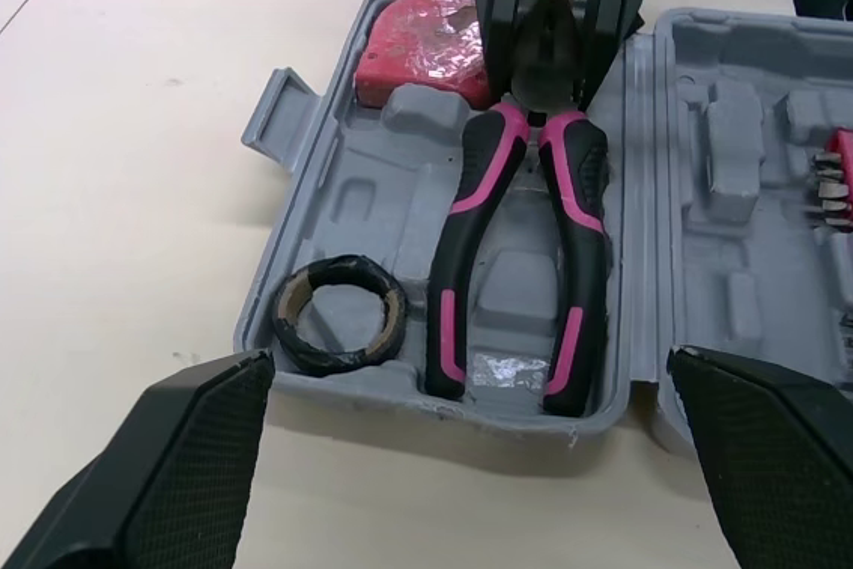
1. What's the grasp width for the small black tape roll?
4.4 centimetres.
